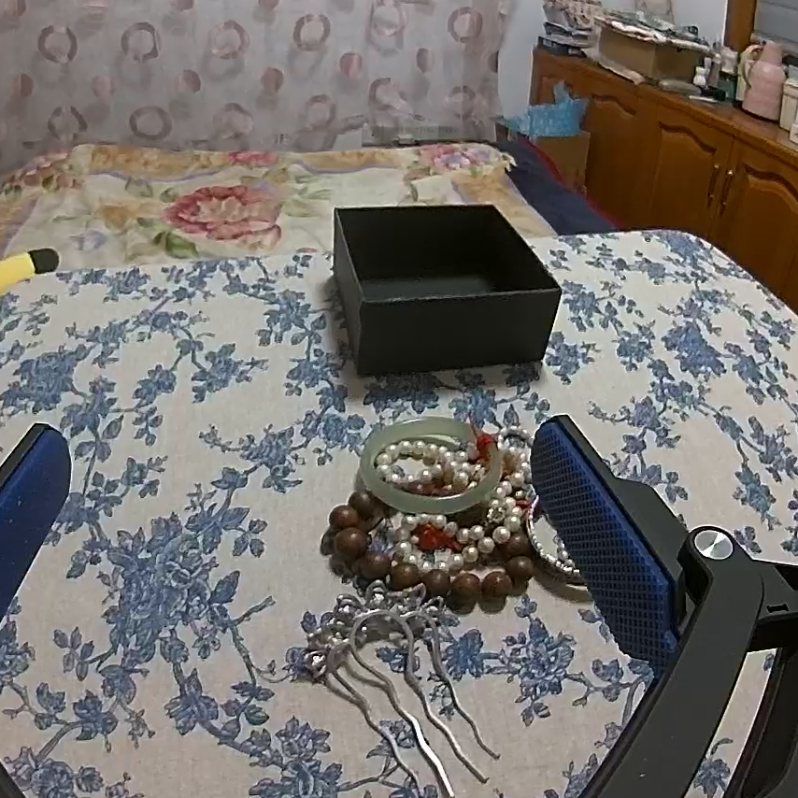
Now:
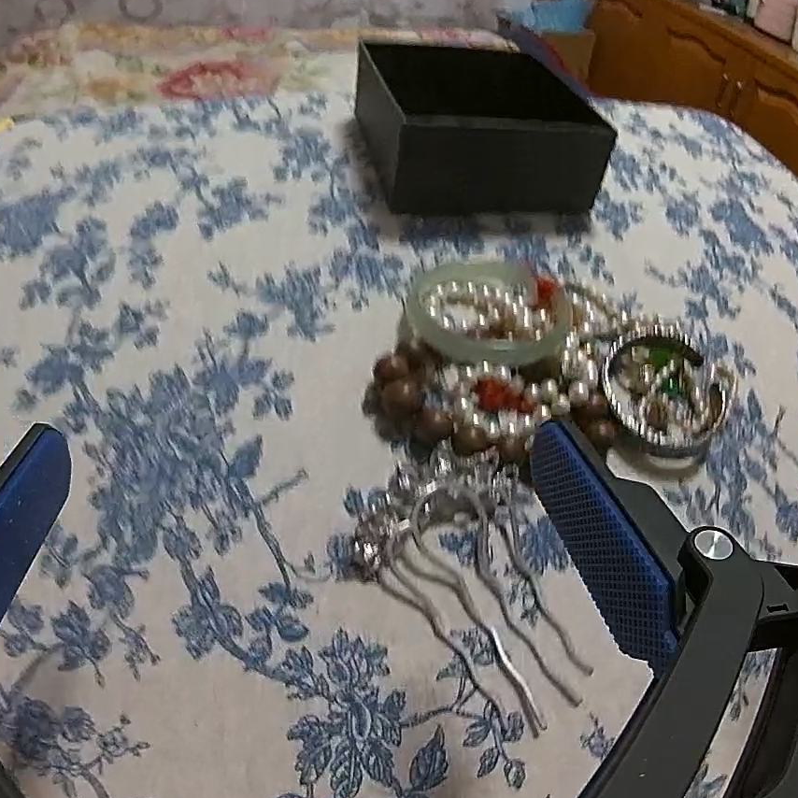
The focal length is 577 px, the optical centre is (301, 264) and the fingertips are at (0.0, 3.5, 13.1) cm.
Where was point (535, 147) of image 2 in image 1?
[482, 311]
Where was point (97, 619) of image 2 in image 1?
[108, 704]
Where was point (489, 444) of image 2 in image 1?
[419, 579]
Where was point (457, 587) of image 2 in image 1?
[387, 688]
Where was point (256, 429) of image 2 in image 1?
[234, 565]
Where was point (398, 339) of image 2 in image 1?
[353, 492]
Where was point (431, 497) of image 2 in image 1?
[368, 621]
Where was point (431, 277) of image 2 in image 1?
[386, 435]
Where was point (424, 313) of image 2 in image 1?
[376, 471]
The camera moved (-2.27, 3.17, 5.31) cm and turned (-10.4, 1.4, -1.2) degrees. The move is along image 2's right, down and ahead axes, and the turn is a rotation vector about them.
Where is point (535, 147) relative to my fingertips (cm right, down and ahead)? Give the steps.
Same point in image 1: (482, 311)
Lens distortion: too large to triangulate
Depth by eye ≈ 28.0 cm
Right of the camera ≈ 12.3 cm
Down from the camera ≈ -6.2 cm
From the fingertips = (right, down, depth) - fingertips = (12.3, -6.2, 28.0) - (0.0, 3.5, 13.1) = (12.3, -9.7, 14.9) cm
If I closed now, would that point be between the fingertips? no
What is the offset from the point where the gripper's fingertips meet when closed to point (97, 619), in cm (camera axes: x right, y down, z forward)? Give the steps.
Same point in image 1: (108, 704)
Lens distortion: too large to triangulate
Depth by eye ≈ 14.3 cm
Right of the camera ≈ -6.2 cm
Down from the camera ≈ 10.8 cm
From the fingertips = (right, down, depth) - fingertips = (-6.2, 10.8, 14.3) - (0.0, 3.5, 13.1) = (-6.2, 7.3, 1.2) cm
If I closed now, would that point be between the fingertips? no
